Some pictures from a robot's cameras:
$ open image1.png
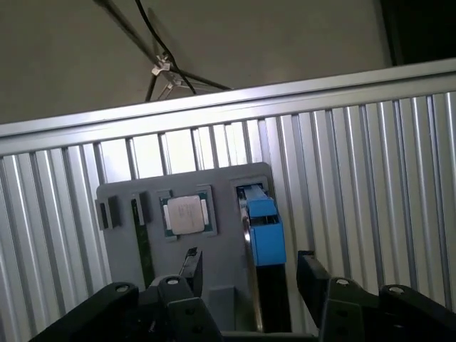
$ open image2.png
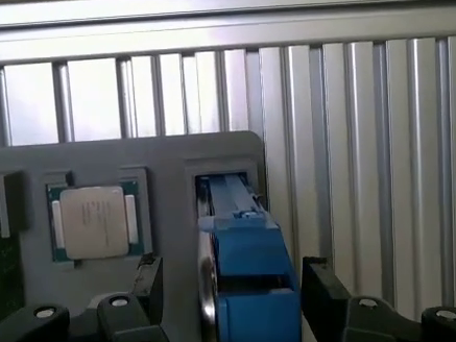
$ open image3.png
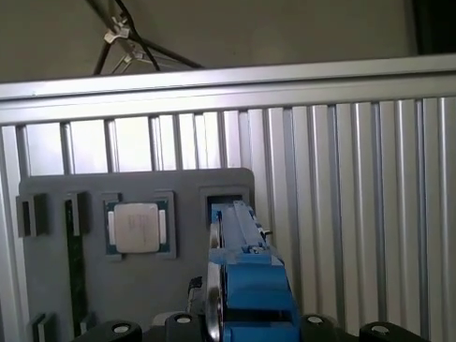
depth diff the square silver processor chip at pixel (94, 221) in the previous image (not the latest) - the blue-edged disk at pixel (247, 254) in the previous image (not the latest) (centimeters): 12
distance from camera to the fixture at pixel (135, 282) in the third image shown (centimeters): 32
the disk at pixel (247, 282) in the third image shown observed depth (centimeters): 12
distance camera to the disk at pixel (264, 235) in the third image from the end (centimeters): 18
